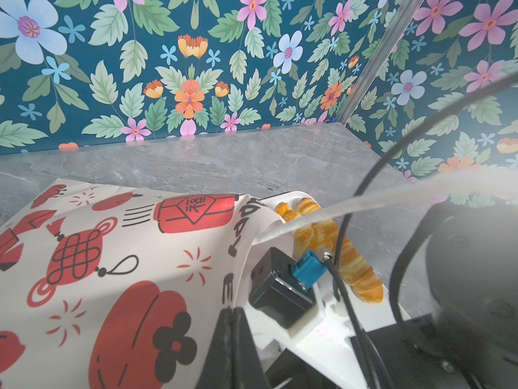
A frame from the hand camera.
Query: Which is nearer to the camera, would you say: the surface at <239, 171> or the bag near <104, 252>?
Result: The bag near <104, 252>
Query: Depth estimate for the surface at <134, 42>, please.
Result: 36.1 cm
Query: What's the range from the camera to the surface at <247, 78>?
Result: 53.7 cm
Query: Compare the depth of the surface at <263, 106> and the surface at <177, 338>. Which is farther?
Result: The surface at <263, 106>
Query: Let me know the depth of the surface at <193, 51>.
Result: 42.7 cm
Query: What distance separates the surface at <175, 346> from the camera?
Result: 11.6 cm
